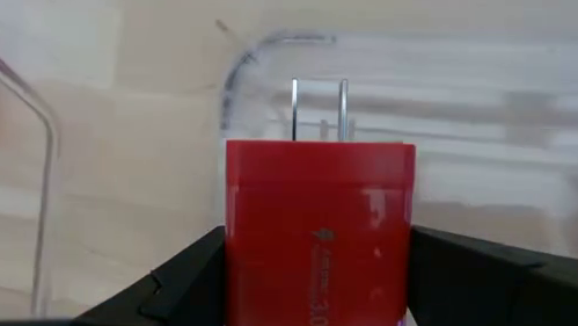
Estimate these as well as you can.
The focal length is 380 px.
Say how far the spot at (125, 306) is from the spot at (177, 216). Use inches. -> I get 3.6 inches.
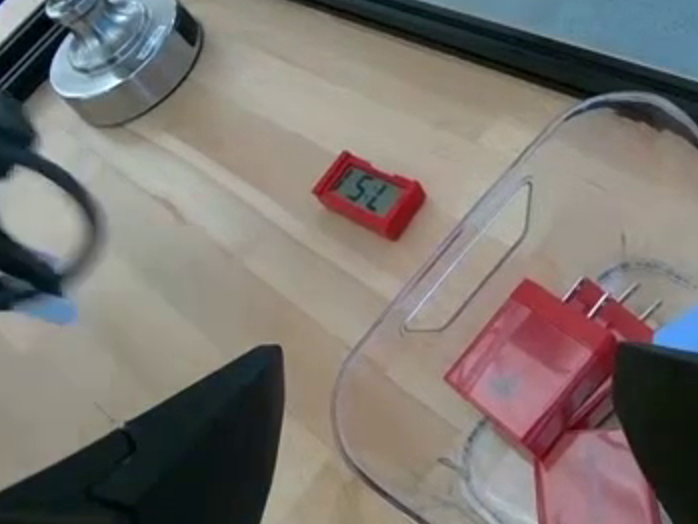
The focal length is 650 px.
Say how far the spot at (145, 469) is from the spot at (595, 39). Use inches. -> I get 63.1 inches.
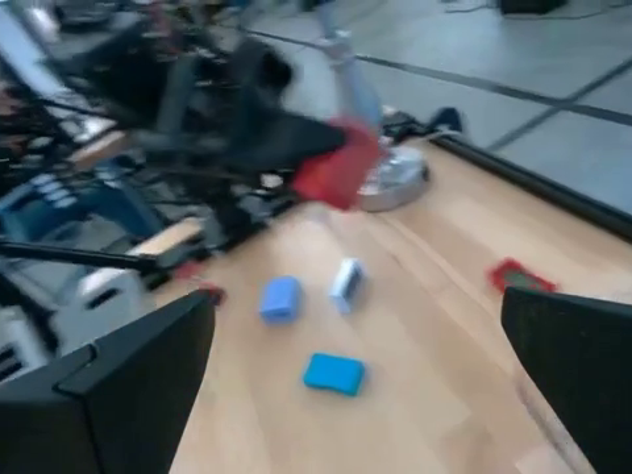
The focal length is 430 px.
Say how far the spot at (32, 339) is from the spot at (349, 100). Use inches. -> I get 23.7 inches.
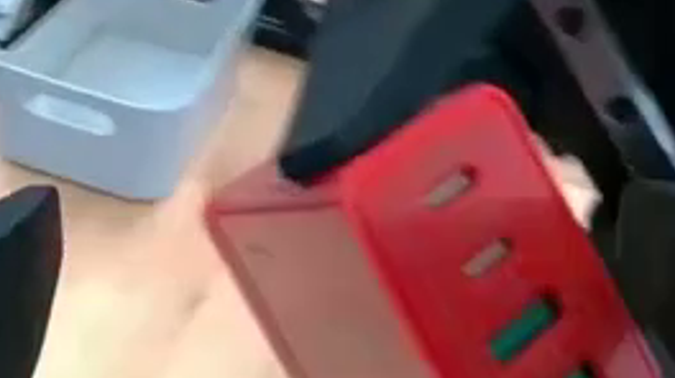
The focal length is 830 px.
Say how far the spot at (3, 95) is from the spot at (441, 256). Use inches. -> I get 17.8 inches.
